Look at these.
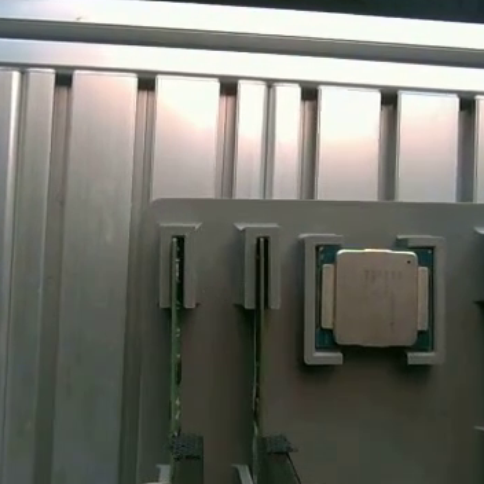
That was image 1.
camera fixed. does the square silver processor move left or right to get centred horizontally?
Left.
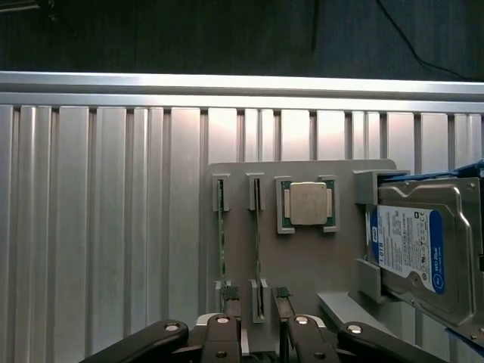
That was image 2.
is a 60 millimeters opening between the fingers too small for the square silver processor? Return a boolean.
False
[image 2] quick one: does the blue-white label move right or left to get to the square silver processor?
Left.
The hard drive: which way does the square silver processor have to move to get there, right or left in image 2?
Right.
